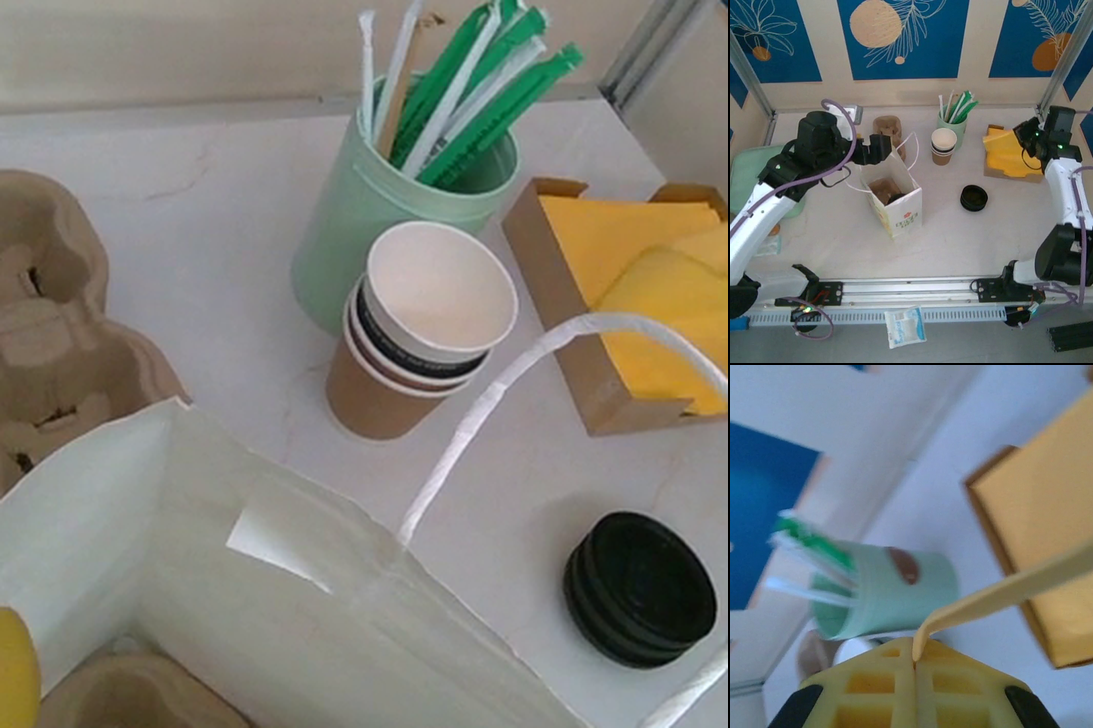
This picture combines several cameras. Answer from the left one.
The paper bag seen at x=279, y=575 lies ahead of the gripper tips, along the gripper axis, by 5.0 in.
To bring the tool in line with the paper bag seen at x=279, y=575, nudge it left.
